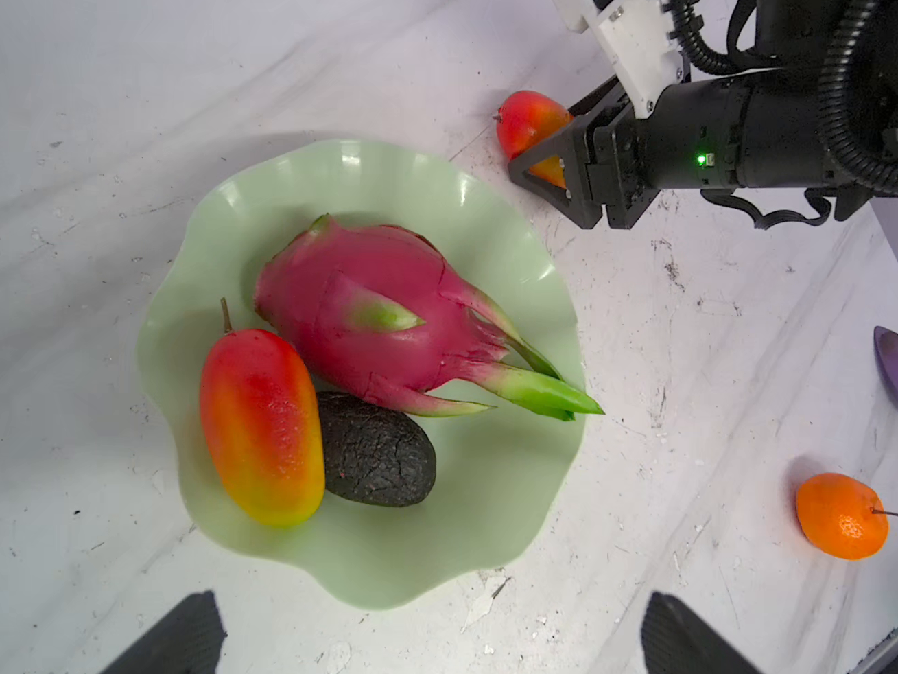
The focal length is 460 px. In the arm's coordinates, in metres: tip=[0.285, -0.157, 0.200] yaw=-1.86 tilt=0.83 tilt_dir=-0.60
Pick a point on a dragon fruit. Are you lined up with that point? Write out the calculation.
Dragon fruit: at (390, 327)
Spot straight below the gripper: (343, 571)
Offset right in the image ≈ 0.008 m
Offset up in the image ≈ 0.094 m
Image right, in the arm's axes = (cos(yaw), sin(yaw)) = (cos(-1.86), sin(-1.86)) = (-0.285, -0.958)
Image up, in the arm's axes = (-sin(yaw), cos(yaw)) = (0.958, -0.285)
Move = offset right × image right + offset up × image up = 0.008 × (-0.285, -0.958) + 0.094 × (0.958, -0.285) = (0.088, -0.034) m
Goal = tip + move = (0.285, -0.157) + (0.088, -0.034) = (0.373, -0.191) m
Length of the move = √(0.088² + (-0.034)²) = 0.094 m
Lined up (within 0.02 m)? 0.094 ≥ 0.02, so no
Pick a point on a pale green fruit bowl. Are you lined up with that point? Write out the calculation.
Pale green fruit bowl: at (376, 556)
Spot straight below the gripper: (343, 571)
Offset right in the image ≈ 0.017 m
Offset up in the image ≈ 0.005 m
Image right, in the arm's axes = (cos(yaw), sin(yaw)) = (cos(-1.86), sin(-1.86)) = (-0.285, -0.958)
Image up, in the arm's axes = (-sin(yaw), cos(yaw)) = (0.958, -0.285)
Move = offset right × image right + offset up × image up = 0.017 × (-0.285, -0.958) + 0.005 × (0.958, -0.285) = (0.000, -0.018) m
Goal = tip + move = (0.285, -0.157) + (0.000, -0.018) = (0.285, -0.175) m
Length of the move = √(0.000² + (-0.018)²) = 0.018 m
Lined up (within 0.02 m)? 0.018 < 0.02, so yes
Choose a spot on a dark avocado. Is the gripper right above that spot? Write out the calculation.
Dark avocado: at (376, 444)
Spot straight below the gripper: (343, 571)
Offset right in the image ≈ 0.014 m
Offset up in the image ≈ 0.054 m
Image right, in the arm's axes = (cos(yaw), sin(yaw)) = (cos(-1.86), sin(-1.86)) = (-0.285, -0.958)
Image up, in the arm's axes = (-sin(yaw), cos(yaw)) = (0.958, -0.285)
Move = offset right × image right + offset up × image up = 0.014 × (-0.285, -0.958) + 0.054 × (0.958, -0.285) = (0.048, -0.029) m
Goal = tip + move = (0.285, -0.157) + (0.048, -0.029) = (0.333, -0.186) m
Length of the move = √(0.048² + (-0.029)²) = 0.056 m
Lined up (within 0.02 m)? 0.056 ≥ 0.02, so no
